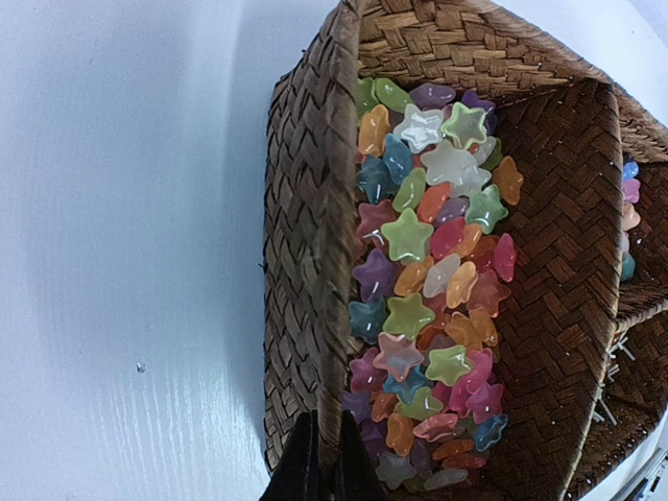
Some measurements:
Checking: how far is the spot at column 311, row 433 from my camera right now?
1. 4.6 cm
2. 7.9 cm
2.
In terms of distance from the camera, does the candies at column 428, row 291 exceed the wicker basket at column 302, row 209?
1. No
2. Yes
2.
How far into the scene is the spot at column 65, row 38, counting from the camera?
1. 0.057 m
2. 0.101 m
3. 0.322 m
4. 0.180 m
2.
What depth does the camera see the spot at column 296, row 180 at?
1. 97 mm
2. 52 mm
1.
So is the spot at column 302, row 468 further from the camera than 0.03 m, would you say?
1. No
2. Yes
2.
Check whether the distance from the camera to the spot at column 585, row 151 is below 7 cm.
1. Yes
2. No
2.
